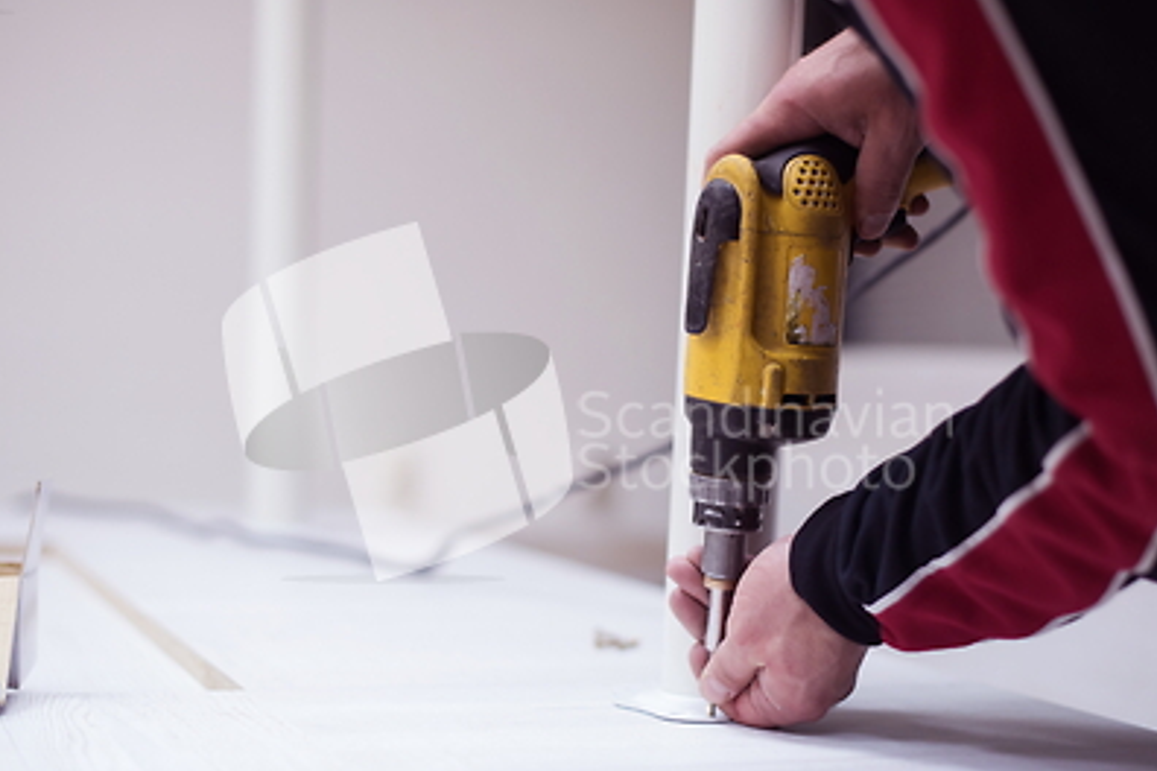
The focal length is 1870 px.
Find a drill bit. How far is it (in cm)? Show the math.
Location: (720, 582)
Edges: (711, 716), (726, 532)
Size in the image = sqrt((726 - 711)^2 + (716 - 532)^2) = 185 px
Actual size: about 9.7 cm
Depth = focal length * actual size / size in the image = 1870 * 9.7 / 185 = 98.0 cm
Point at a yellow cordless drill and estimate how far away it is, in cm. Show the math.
Location: (766, 331)
Edges: (708, 646), (807, 144)
Size in the image = sqrt((807 - 708)^2 + (646 - 144)^2) = 512 px
Actual size: about 25.8 cm
Depth = focal length * actual size / size in the image = 1870 * 25.8 / 512 = 94.2 cm
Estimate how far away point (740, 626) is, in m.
0.965
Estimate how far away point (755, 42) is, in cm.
100.0
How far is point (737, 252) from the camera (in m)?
0.938
